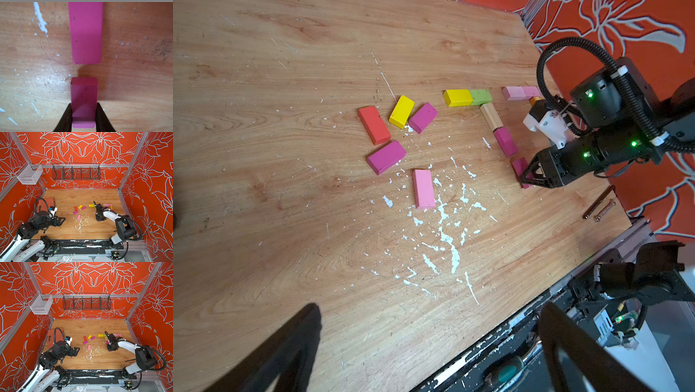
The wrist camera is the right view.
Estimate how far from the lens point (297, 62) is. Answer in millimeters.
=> 347 mm
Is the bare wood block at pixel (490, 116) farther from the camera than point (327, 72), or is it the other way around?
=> the bare wood block at pixel (490, 116)
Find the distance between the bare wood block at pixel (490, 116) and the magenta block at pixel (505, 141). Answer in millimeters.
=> 64 mm
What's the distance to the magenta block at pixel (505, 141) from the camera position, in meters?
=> 0.479 m
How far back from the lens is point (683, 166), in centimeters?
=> 55.4 cm
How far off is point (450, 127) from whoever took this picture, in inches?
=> 17.3 in
